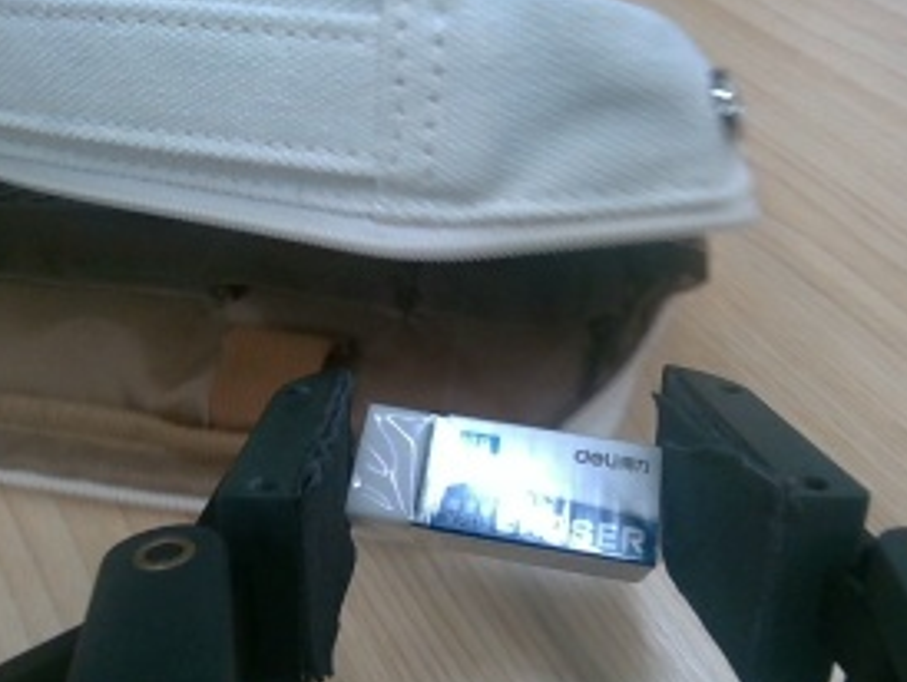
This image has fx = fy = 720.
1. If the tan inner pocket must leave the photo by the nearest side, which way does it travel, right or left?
left
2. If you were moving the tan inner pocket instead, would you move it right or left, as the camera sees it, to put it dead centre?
right
